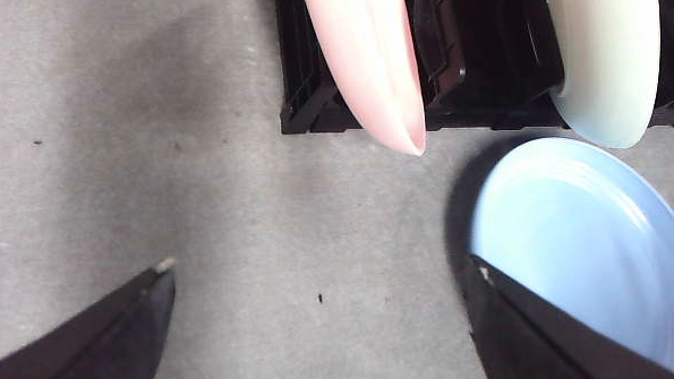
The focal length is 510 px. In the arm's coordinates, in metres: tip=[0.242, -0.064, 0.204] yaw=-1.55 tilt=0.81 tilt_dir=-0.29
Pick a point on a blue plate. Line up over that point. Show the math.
Blue plate: at (572, 230)
Spot straight below the gripper: (225, 328)
Offset right in the picture ≈ 0.245 m
Offset up in the picture ≈ 0.070 m
Picture right, in the arm's axes = (cos(yaw), sin(yaw)) = (cos(-1.55), sin(-1.55)) = (0.021, -1.000)
Picture up, in the arm's axes = (-sin(yaw), cos(yaw)) = (1.000, 0.021)
Move = offset right * picture right + offset up * picture up = 0.245 * (0.021, -1.000) + 0.070 * (1.000, 0.021) = (0.075, -0.244) m
Target = tip + move = (0.242, -0.064) + (0.075, -0.244) = (0.317, -0.308) m
Length of the move = sqrt(0.075^2 + (-0.244)^2) = 0.255 m
Lined up to begin with (within 0.02 m)? 0.255 >= 0.02, so no
